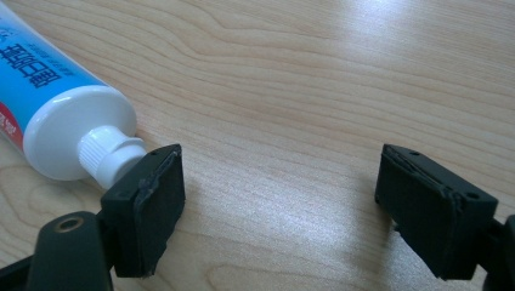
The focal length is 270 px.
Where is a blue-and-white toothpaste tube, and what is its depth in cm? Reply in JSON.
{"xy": [68, 115], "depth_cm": 8.3}
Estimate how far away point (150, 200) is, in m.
0.063
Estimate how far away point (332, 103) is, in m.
0.128
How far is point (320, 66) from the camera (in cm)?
13.9
